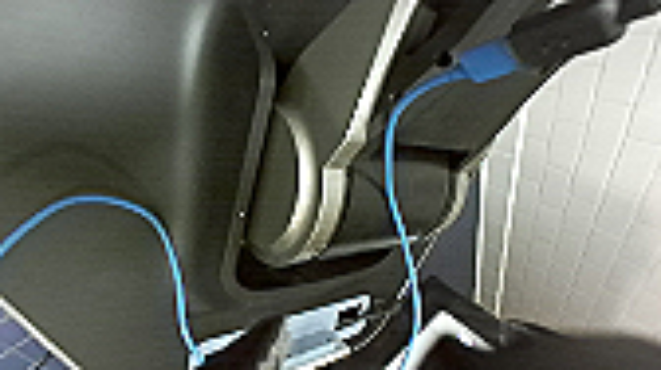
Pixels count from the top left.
Prompt: In the actual world, point x=529, y=265 is how far from point x=245, y=25? Answer in centimeters.
Response: 136

Prompt: In the actual world, point x=304, y=21 is how far from point x=391, y=104? Answer in centimeters.
Response: 16

Prompt: In the actual world, point x=544, y=238 is how far from point x=123, y=198? Answer in centimeters.
Response: 126

Prompt: Give me the depth of point x=391, y=104. Answer in centimeters.
Response: 19

